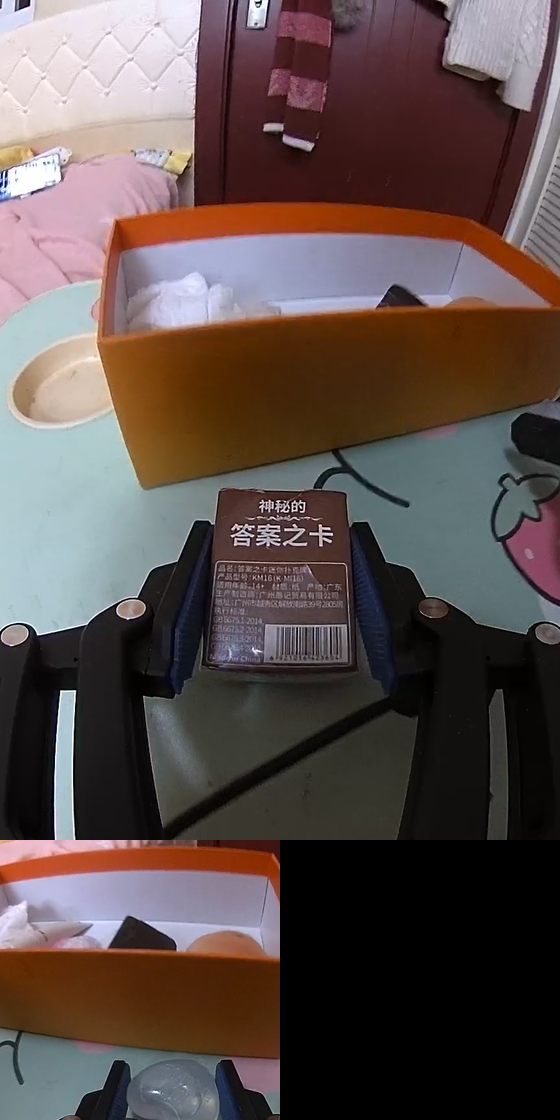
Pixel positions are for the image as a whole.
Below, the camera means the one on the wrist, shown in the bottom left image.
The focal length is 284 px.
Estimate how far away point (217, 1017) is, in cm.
12.4
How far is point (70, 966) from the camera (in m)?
0.112
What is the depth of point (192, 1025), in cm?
13.1
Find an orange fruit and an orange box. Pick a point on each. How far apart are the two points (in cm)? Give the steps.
Orange fruit: pixel (225, 943), depth ≈ 16.7 cm
Orange box: pixel (126, 1000), depth ≈ 12.3 cm
Difference in the image plane ≈ 6.2 cm
Depth difference = 16.7 - 12.3 = 4.4 cm
Straight-line distance = sqrt(difference in the image plane^2 + depth difference^2) = sqrt(6.2^2 + 4.4^2) = 7.6 cm
